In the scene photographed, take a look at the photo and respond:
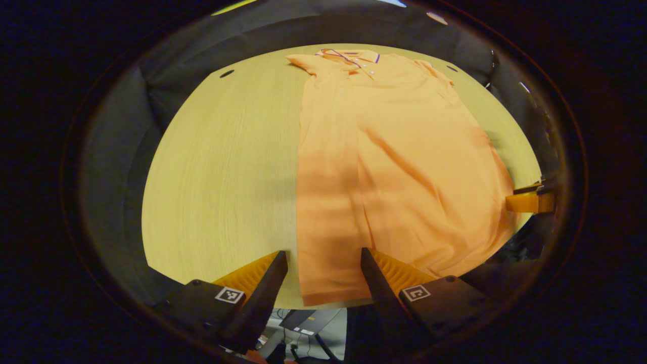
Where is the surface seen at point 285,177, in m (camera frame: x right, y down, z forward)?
(-0.044, -0.009, 0.182)

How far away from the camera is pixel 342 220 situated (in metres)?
0.160

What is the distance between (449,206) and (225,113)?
1.325ft

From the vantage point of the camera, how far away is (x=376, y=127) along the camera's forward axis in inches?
7.64

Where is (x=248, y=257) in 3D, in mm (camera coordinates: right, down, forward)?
(-84, 93, 151)

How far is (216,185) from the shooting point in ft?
0.609

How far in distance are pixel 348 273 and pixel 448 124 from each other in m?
0.291

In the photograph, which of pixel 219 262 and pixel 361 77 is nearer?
pixel 219 262

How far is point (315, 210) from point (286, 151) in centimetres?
9.0

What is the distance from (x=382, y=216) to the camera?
0.157 m

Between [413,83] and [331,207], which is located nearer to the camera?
[331,207]

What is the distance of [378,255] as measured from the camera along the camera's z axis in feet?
0.415

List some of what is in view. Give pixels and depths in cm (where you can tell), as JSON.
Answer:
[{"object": "floor", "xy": [333, 330]}, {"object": "collar", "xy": [349, 53]}, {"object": "wooden table", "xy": [222, 167], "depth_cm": 19.6}, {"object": "orange polo shirt", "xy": [404, 151], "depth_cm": 17.9}]

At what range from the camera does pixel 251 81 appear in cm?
29.0

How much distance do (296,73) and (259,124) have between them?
0.191 meters

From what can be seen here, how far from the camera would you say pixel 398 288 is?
0.074 meters

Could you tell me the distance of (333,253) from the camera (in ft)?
0.487
